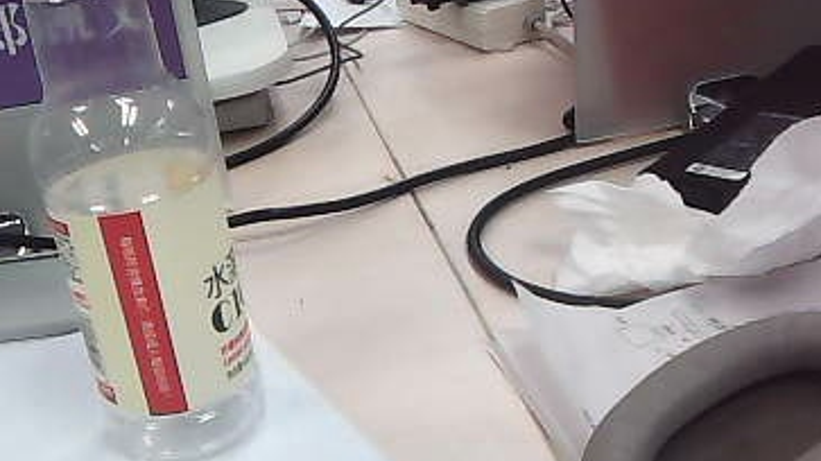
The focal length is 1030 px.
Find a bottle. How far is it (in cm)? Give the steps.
Pixel: (127, 163)
Endpoints: (46, 201), (220, 150)
Span in pixels = √((220 − 46)² + (201 − 150)²) = 181 px
Actual span ≈ 6.4 cm
Distance = focal length × actual span / span in pixels = 1030 × 6.4 / 181 = 36.4 cm
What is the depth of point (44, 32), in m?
0.33
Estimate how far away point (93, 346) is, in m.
0.38
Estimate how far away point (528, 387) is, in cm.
39.4
